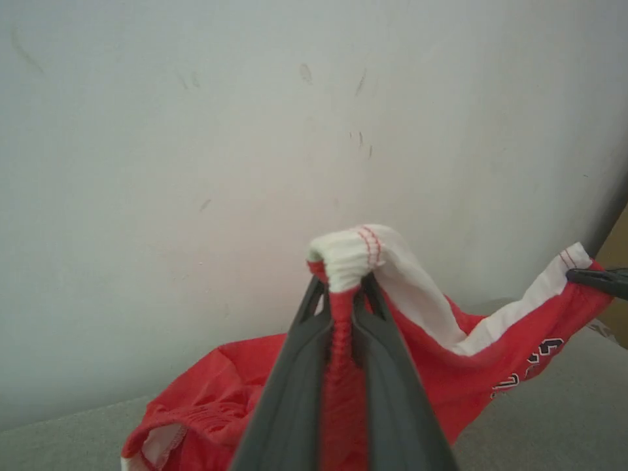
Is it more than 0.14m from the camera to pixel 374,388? no
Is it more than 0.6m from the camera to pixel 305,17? no
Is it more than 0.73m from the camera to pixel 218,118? no
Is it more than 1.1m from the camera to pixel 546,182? no
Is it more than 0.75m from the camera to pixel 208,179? no
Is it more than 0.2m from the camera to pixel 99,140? yes
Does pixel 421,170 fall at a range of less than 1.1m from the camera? yes
